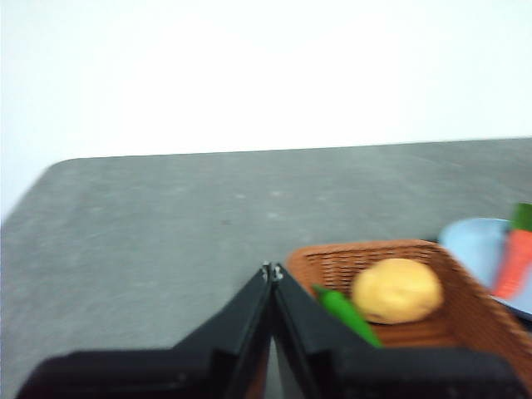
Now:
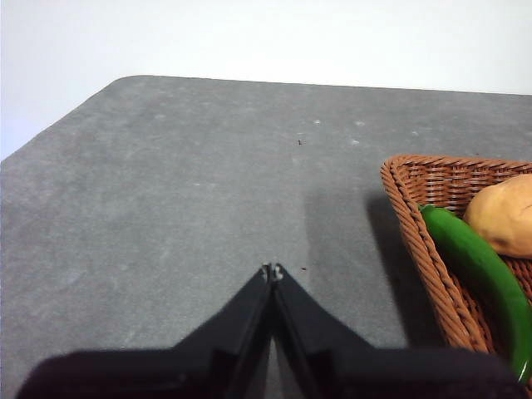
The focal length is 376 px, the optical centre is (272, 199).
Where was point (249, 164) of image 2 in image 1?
[183, 254]
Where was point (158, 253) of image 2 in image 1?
hidden
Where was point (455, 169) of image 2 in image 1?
[342, 254]
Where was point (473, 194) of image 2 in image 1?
[357, 271]
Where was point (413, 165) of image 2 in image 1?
[311, 255]
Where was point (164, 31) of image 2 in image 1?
[89, 119]
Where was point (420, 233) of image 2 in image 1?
hidden
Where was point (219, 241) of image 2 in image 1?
[162, 343]
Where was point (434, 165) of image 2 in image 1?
[326, 253]
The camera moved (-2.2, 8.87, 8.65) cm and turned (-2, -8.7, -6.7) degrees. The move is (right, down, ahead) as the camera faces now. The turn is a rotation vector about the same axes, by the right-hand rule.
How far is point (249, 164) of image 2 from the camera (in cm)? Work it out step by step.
Same point in image 1: (183, 254)
Lens distortion: small
With the camera's turn undone = (183, 254) rotated by (2, 8.7, 6.7) degrees = (237, 232)
Parallax in y = 232 − 164 = 68 px
Pixels from centre = 232 − 199 = 33 px
Depth = (focal length × move down − pixels from centre × move ahead) ÷ parallax = (376 × 8.87 − 33 × 8.65) ÷ 68 = (3335.12 − 285.45) ÷ 68 = 3049.67 ÷ 68 = 44.8 cm
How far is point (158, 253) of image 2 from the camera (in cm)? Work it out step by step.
Same point in image 1: hidden, so can't triangulate
Depth ≈ 30.8 cm
